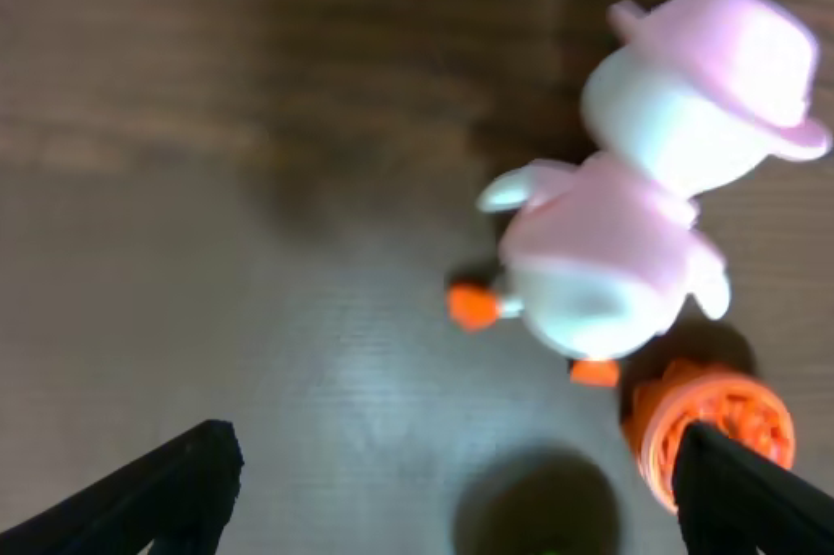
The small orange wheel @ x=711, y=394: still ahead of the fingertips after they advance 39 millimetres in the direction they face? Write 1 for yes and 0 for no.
1

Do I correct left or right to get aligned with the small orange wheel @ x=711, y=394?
right

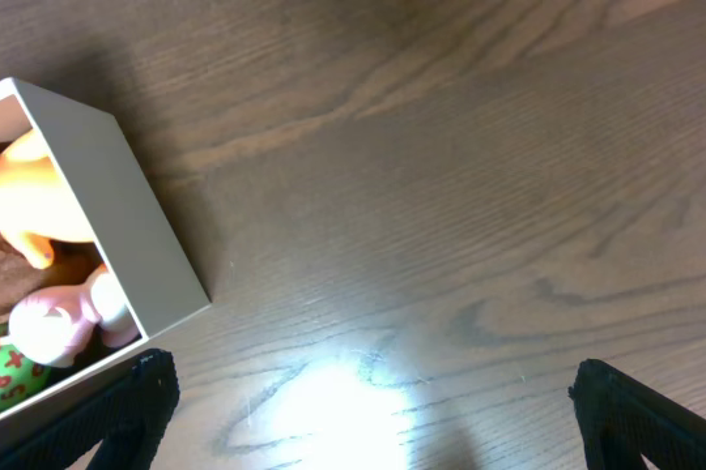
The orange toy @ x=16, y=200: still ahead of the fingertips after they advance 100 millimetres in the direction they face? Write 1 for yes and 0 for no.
1

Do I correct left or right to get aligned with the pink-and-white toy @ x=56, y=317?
left

